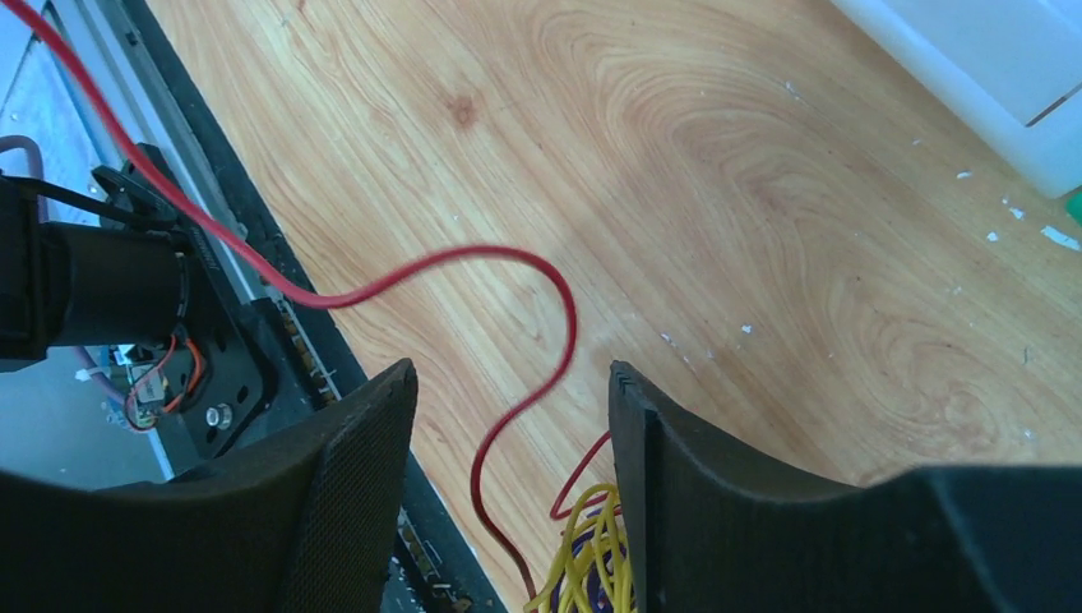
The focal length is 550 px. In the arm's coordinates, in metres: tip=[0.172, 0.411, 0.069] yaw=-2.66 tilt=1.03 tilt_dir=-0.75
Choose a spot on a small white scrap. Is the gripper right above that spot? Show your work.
Small white scrap: at (1057, 236)
Going straight down, the gripper lands at: (595, 368)
Gap right in the picture: about 0.127 m
Gap up in the picture: about 0.035 m
Picture right, in the arm's axes = (cos(yaw), sin(yaw)) = (cos(-2.66), sin(-2.66)) = (-0.886, -0.463)
Picture up, in the arm's axes = (-sin(yaw), cos(yaw)) = (0.463, -0.886)
Move = gap right * picture right + gap up * picture up = 0.127 * (-0.886, -0.463) + 0.035 * (0.463, -0.886) = (-0.096, -0.090) m
Target = tip + move = (0.172, 0.411) + (-0.096, -0.090) = (0.076, 0.321) m
Length of the move = sqrt((-0.096)^2 + (-0.090)^2) = 0.132 m
Lined up (within 0.02 m)? 0.132 >= 0.02, so no
